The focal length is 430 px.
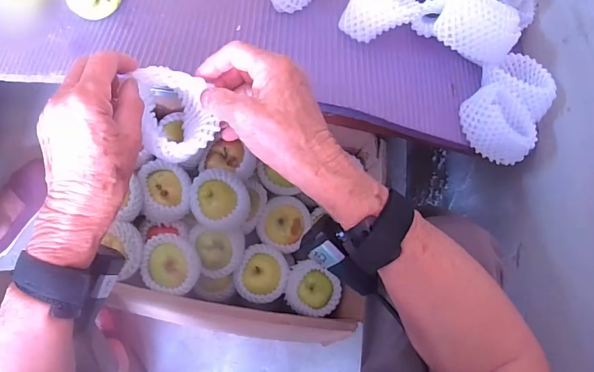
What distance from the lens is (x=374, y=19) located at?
403 millimetres

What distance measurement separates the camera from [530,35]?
1.571ft

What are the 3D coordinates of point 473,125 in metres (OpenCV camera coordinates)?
(0.183, -0.061, 0.408)

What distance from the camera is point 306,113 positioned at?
29.0 cm

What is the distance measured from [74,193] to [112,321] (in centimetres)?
51.1

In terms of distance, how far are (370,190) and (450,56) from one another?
0.878 ft

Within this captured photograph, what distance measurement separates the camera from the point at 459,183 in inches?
25.61

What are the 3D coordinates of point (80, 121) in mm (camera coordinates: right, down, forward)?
(-133, -42, 239)

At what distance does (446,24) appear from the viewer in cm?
37.9

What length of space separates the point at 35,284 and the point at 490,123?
0.41 m

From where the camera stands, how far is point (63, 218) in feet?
0.80

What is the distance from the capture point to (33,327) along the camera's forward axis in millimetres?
224

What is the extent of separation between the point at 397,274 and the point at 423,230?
3.5 cm

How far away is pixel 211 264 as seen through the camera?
0.59 meters

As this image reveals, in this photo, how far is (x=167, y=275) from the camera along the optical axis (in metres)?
0.53

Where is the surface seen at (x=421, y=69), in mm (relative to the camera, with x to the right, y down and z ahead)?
(141, -125, 444)
